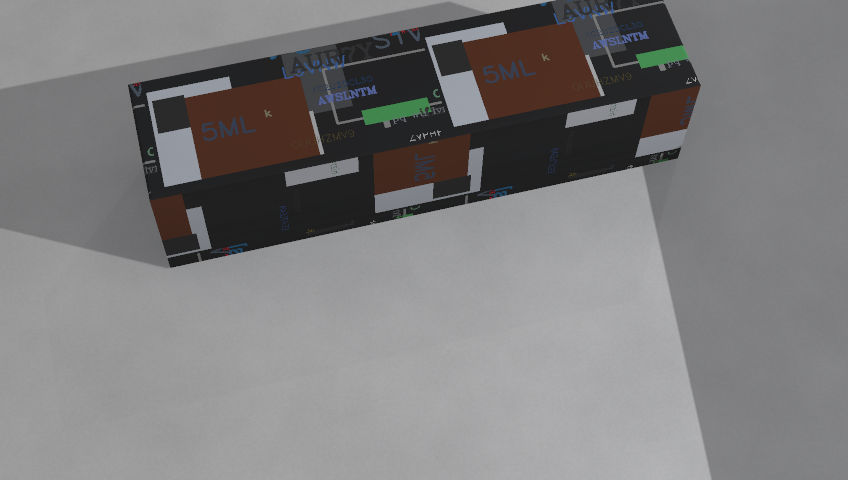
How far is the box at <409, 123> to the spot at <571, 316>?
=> Around 8.1 cm
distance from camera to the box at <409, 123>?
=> Around 42.2 cm
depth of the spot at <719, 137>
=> Around 47.4 cm
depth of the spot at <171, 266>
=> Around 44.4 cm
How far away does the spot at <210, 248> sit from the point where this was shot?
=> Around 44.1 cm
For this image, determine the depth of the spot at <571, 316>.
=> Around 43.9 cm
